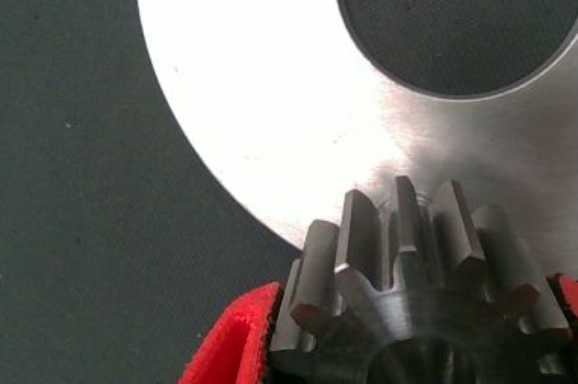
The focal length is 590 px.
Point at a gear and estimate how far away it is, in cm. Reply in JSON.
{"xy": [422, 328], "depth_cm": 7.7}
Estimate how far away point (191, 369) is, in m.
0.077
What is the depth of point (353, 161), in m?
0.124
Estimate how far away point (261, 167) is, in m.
0.127
